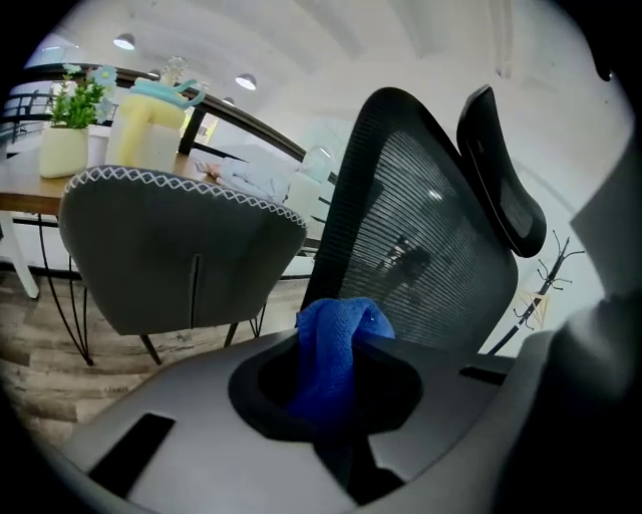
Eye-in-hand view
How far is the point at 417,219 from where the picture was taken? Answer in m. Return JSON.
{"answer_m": 0.139}
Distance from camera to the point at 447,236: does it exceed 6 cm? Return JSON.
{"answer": true}
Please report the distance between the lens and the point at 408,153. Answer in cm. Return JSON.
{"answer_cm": 12.3}
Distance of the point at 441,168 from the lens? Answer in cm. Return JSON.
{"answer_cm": 13.2}
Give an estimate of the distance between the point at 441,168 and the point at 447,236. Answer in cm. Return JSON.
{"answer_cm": 8.1}
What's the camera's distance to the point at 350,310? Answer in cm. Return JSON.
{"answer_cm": 8.9}
